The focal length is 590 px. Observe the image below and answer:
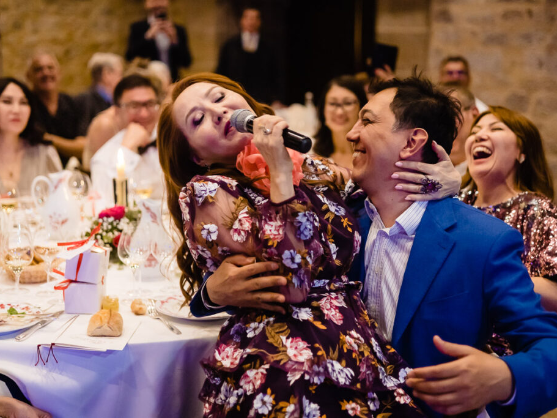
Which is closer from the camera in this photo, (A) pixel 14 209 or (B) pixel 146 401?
(B) pixel 146 401

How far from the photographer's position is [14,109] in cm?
385

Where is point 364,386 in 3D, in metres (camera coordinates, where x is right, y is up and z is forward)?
(0.21, -0.43, 1.44)

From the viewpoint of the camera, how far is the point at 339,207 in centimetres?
166

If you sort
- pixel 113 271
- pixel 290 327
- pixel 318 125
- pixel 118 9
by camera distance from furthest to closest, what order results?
pixel 118 9, pixel 318 125, pixel 113 271, pixel 290 327

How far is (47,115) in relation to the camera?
223 inches

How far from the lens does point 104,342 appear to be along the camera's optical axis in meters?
1.62

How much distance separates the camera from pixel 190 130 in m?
1.63

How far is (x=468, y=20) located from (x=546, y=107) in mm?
1301

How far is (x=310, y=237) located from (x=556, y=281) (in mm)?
1068

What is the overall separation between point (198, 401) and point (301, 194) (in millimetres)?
763

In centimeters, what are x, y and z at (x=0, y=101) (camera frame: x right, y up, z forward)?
(-180, 70, 383)

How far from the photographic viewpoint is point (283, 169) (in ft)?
4.56

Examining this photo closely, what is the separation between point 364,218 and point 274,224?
0.45m

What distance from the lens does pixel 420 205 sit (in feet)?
5.43

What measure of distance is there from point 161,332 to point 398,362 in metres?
0.68

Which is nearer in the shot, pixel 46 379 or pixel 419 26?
pixel 46 379

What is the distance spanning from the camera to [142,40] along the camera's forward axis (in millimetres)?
7078

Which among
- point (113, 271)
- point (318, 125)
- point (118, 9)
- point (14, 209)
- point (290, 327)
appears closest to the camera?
point (290, 327)

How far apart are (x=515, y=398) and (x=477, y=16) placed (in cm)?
598

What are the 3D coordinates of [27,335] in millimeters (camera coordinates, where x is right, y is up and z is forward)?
(-697, -350, 1643)

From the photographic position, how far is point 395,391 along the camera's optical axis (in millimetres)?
1480
